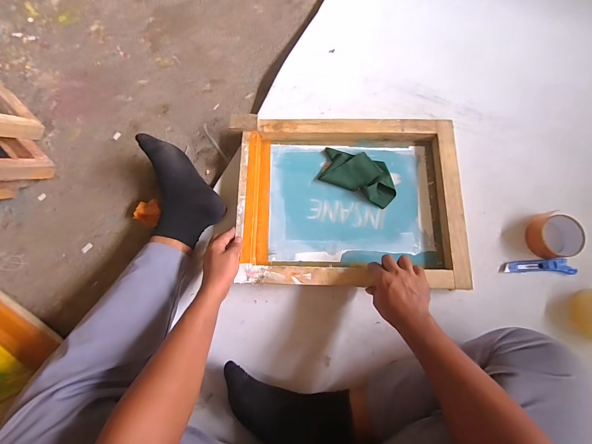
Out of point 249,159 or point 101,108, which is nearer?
point 249,159

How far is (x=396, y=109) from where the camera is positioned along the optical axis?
713mm

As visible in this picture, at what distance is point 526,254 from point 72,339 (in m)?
0.839

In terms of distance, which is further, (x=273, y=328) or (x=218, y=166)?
(x=218, y=166)

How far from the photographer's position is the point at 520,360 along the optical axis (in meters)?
0.434

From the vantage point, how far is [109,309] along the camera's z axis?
50.9 cm

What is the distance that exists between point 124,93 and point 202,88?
201 millimetres

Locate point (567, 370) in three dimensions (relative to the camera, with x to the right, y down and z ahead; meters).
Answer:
(0.367, 0.200, 0.402)

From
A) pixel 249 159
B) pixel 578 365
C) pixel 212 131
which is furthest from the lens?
pixel 212 131

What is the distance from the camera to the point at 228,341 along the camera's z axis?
2.017 feet

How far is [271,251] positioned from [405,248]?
286 millimetres

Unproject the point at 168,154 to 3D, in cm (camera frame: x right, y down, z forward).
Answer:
(-26.7, -14.1, 62.3)

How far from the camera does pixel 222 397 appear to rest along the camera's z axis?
58.5 cm

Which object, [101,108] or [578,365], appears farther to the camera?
[101,108]

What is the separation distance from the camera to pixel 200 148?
739 millimetres

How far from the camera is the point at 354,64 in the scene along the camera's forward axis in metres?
0.751

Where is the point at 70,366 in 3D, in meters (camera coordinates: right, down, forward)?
(-0.340, 0.219, 0.450)

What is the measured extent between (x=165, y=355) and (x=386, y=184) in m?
0.526

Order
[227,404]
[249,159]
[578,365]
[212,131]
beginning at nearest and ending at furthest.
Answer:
[578,365] < [227,404] < [249,159] < [212,131]

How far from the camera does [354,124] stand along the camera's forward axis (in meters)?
0.673

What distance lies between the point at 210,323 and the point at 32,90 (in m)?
0.802

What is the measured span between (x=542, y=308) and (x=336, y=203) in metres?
0.466

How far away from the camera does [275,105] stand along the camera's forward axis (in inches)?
28.66
